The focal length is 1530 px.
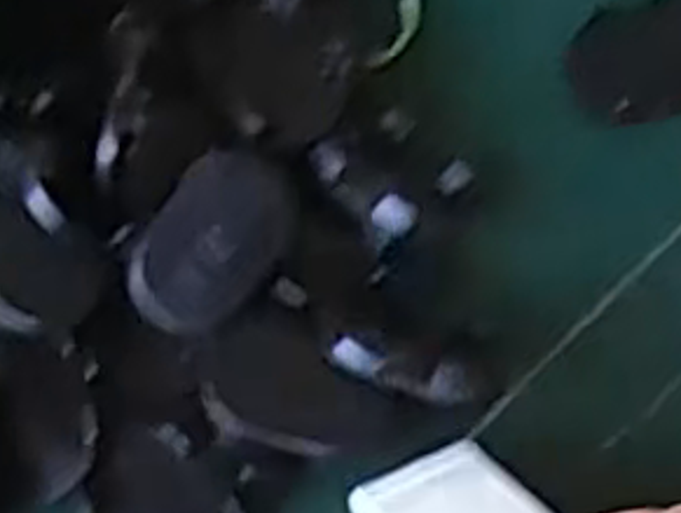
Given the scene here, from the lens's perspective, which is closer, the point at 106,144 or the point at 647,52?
the point at 106,144

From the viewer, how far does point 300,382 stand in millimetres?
346

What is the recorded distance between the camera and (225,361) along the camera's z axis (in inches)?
13.68

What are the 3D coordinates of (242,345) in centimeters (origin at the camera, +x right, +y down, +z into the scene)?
(-2.2, 2.0, 34.9)

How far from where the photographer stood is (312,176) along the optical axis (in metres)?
0.36

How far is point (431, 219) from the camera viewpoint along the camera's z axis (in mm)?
369

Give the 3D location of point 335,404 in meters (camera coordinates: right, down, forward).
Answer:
(-0.001, 0.033, 0.343)

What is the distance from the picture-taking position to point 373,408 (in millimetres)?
341

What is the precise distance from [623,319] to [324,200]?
7.6 cm

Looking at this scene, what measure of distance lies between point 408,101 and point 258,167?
0.04m

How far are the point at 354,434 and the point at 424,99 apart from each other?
0.09 meters

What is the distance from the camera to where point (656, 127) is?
382mm

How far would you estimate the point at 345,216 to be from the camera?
0.36m

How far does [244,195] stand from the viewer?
1.169ft

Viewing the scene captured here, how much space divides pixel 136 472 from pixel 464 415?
2.92 inches

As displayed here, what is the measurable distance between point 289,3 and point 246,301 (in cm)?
7.5

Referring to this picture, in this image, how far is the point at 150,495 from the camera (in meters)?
0.34

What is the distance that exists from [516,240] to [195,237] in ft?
0.25

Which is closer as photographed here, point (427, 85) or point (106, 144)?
point (106, 144)

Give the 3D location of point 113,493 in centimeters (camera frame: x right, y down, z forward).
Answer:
(-5.1, 5.3, 33.6)
